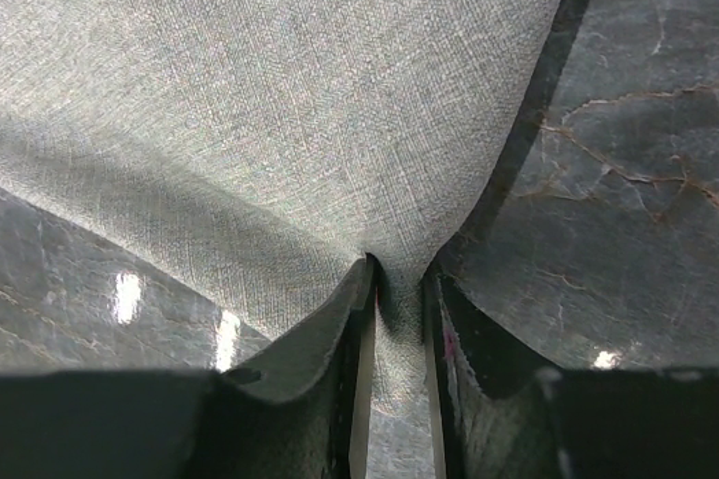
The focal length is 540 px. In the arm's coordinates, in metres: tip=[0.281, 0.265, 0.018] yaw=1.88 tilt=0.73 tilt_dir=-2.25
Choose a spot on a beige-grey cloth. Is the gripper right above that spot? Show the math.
Beige-grey cloth: at (254, 73)
Spot straight below the gripper: (403, 268)
Error right in the image ≈ -0.046 m
Error up in the image ≈ 0.054 m
Image right, in the arm's axes = (cos(yaw), sin(yaw)) = (cos(1.88), sin(1.88)) = (-0.304, 0.953)
Image up, in the arm's axes = (-sin(yaw), cos(yaw)) = (-0.953, -0.304)
Move = error right · image right + error up · image up = -0.046 · (-0.304, 0.953) + 0.054 · (-0.953, -0.304) = (-0.037, -0.060) m
New position = tip + move = (0.281, 0.265) + (-0.037, -0.060) = (0.244, 0.205) m
Distance to move = √((-0.037)² + (-0.060)²) = 0.070 m
Lined up (within 0.02 m)? 0.070 ≥ 0.02, so no
